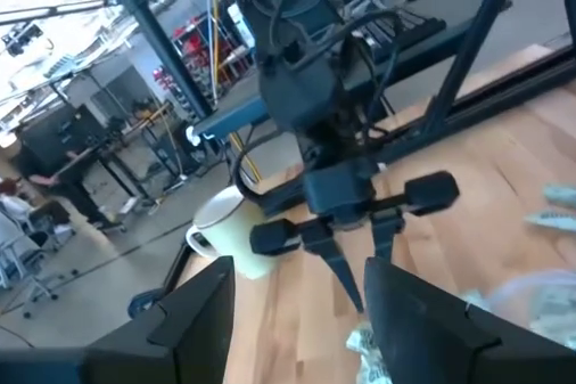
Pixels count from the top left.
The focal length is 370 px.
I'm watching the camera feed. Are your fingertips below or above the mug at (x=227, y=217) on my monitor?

below

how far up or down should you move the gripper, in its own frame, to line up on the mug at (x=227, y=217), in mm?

down: 123mm

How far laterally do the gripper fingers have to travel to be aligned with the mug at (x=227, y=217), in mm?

left: 65mm

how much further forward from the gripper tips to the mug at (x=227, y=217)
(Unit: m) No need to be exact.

0.36m

